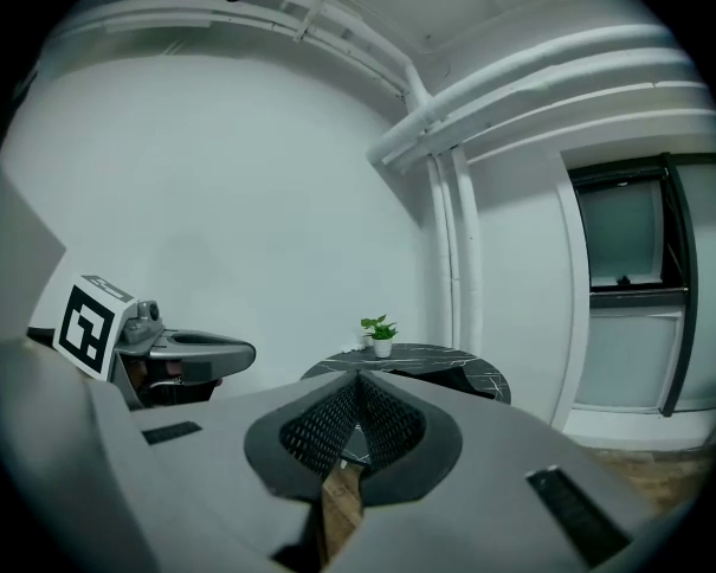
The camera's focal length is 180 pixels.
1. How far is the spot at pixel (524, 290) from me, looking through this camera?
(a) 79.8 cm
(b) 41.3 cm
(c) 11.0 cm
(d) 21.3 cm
a
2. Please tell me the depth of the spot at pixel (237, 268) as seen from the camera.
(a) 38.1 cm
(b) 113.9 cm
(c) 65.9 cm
c
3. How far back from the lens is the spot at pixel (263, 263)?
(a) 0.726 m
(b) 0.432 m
a
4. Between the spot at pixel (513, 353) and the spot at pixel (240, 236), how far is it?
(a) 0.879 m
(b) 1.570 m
b
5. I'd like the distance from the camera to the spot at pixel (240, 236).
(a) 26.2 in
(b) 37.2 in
a
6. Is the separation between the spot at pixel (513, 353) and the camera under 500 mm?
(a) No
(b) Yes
a
